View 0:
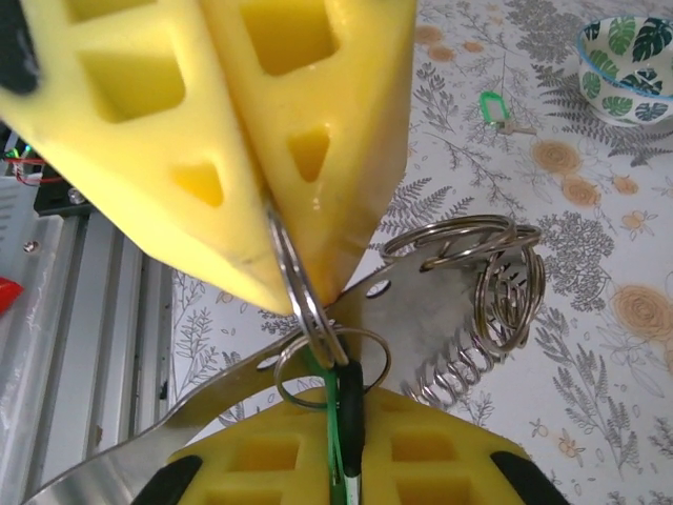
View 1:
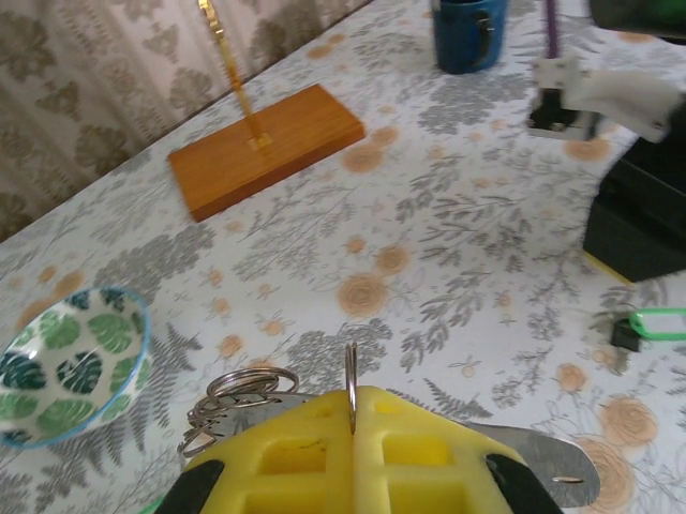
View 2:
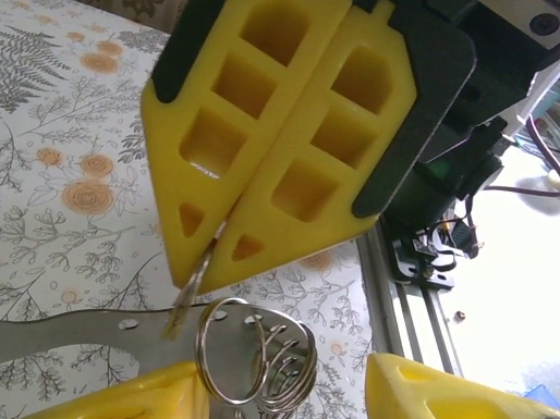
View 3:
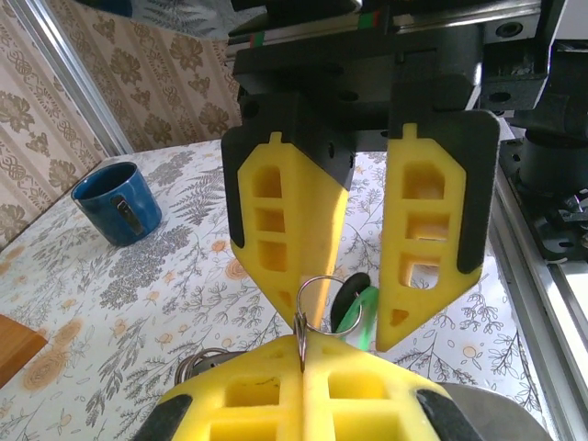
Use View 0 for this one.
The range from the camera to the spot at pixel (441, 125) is 375 millimeters.
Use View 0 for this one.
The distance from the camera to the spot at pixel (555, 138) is 363 millimeters.
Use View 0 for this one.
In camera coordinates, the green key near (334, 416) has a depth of 69 millimeters.
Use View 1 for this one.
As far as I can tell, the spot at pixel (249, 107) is 446 millimeters from the camera.
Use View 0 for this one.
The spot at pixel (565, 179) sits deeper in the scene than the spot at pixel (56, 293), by 53 millimeters.
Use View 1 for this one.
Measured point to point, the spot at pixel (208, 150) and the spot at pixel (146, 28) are 175 millimeters apart.
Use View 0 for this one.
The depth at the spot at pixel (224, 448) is 66 millimeters.
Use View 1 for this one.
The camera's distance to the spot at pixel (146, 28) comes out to 505 millimeters.
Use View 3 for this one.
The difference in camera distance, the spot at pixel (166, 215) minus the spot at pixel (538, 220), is 194 millimeters.
